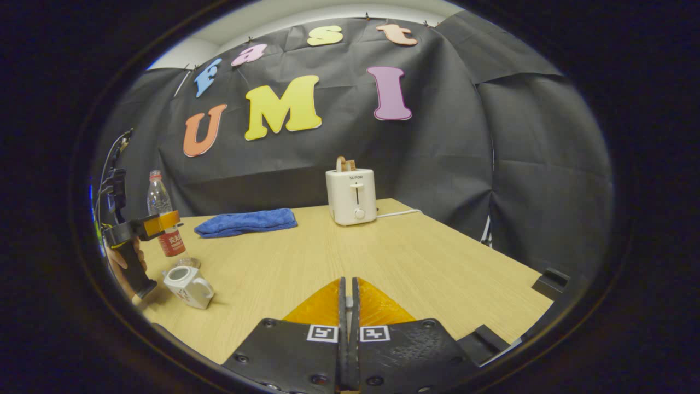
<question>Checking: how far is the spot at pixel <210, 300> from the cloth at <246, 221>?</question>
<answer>13.7 inches.</answer>
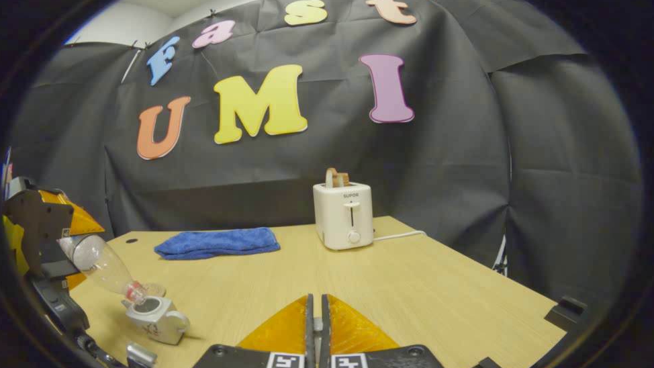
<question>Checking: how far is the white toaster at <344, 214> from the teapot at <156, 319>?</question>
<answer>16.1 inches.</answer>
